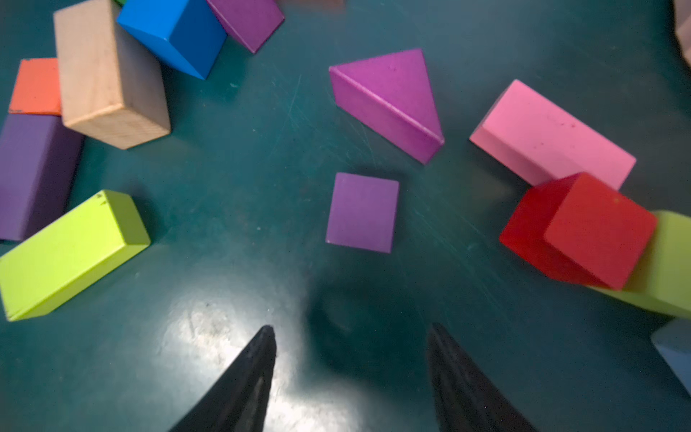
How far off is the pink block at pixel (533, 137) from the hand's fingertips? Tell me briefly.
It's 117 mm.
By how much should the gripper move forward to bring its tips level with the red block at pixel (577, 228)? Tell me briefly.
13 mm ahead.
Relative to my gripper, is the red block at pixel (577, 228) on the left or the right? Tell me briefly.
The answer is right.
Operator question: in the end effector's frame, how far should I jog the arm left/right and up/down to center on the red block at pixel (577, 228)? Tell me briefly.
The gripper should go 84 mm right and 40 mm up.
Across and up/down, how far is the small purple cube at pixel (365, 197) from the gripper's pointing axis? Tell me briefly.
The gripper should go 8 mm right and 41 mm up.
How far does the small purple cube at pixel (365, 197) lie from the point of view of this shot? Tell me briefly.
Approximately 110 mm.
